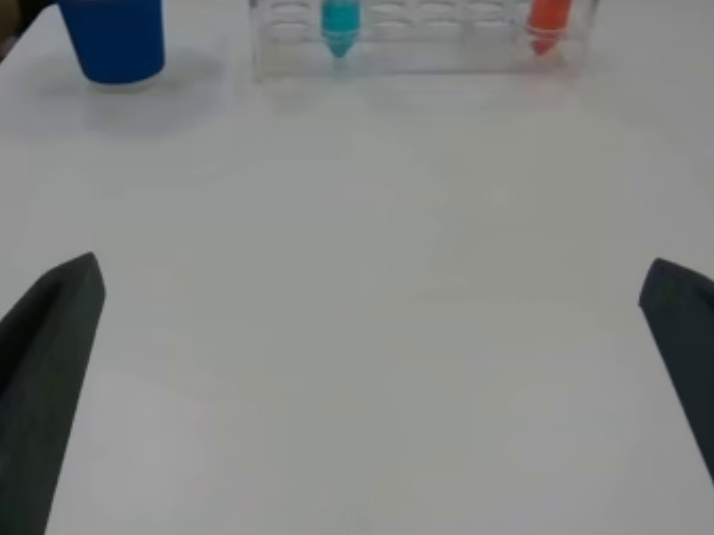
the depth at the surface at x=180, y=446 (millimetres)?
About 261 millimetres.

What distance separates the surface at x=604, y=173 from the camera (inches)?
Its depth is about 16.5 inches.

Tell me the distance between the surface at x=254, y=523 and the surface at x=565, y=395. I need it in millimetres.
~137 millimetres

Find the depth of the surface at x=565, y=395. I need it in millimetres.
About 287 millimetres from the camera.

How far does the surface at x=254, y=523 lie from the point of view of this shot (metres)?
About 0.237 metres.

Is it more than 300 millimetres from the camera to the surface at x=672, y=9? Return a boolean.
true

